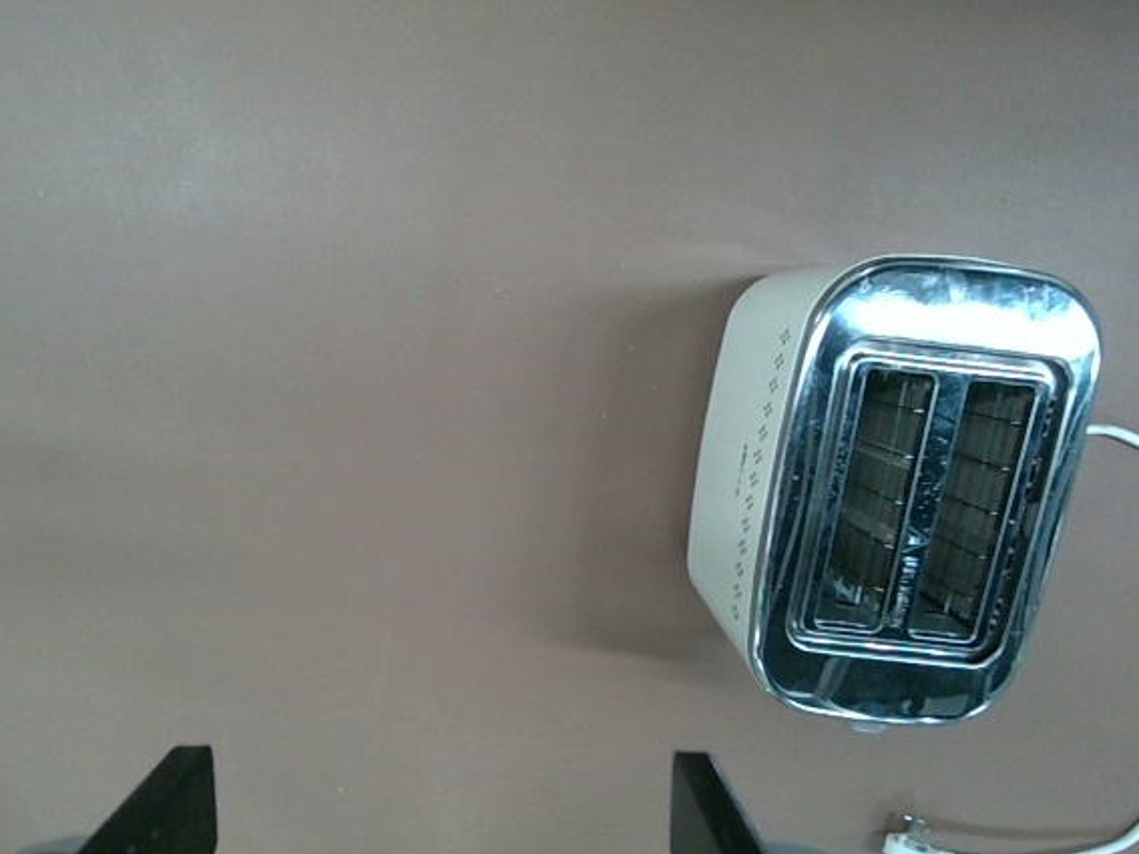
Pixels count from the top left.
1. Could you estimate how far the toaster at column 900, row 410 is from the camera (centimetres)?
Maybe 42 centimetres.
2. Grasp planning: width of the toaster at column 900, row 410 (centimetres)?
I'd estimate 21 centimetres.
